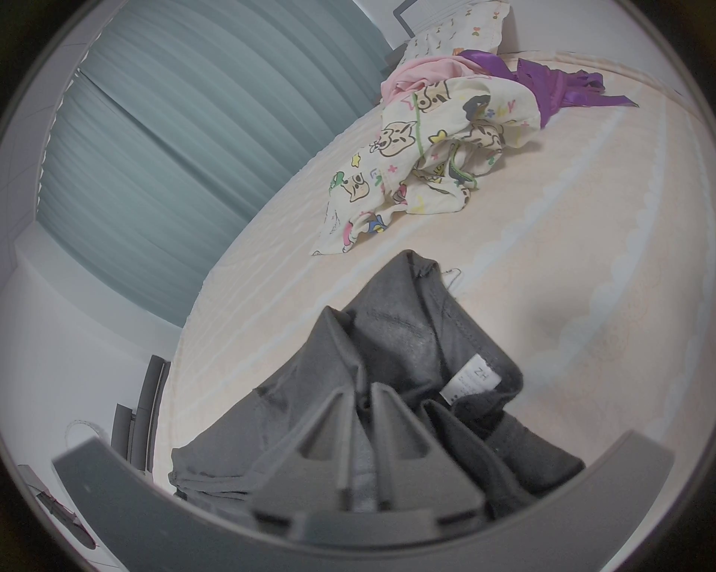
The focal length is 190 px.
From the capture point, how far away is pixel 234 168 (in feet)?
3.530

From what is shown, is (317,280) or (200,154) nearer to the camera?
(317,280)

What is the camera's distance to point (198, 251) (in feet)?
4.489

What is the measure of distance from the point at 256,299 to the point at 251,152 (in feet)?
4.243

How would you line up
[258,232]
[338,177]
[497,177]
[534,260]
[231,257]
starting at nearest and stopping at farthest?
1. [534,260]
2. [497,177]
3. [338,177]
4. [258,232]
5. [231,257]

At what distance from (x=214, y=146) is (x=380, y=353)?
5.265ft

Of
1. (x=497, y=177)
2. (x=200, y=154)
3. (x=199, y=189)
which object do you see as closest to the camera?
(x=497, y=177)

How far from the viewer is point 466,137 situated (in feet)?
0.407

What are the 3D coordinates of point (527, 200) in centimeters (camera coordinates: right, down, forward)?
(13.7, -6.9, 11.6)

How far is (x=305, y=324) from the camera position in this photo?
0.203 metres

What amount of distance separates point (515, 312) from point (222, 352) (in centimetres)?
43.5

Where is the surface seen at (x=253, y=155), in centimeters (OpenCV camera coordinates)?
(-71.1, -89.1, 106.3)

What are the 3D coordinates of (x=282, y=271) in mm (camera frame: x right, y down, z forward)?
(-126, -26, 314)

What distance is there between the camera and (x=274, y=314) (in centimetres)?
25.6

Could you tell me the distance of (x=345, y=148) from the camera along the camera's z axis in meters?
0.562

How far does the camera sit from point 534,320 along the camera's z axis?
8.4cm

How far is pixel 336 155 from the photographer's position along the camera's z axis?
22.68 inches

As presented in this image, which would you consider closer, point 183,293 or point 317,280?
point 317,280

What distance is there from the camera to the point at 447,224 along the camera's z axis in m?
0.156

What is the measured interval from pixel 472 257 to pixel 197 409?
523 millimetres

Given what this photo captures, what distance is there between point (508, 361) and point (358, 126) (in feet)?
3.114

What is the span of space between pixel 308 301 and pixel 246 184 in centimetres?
142.4
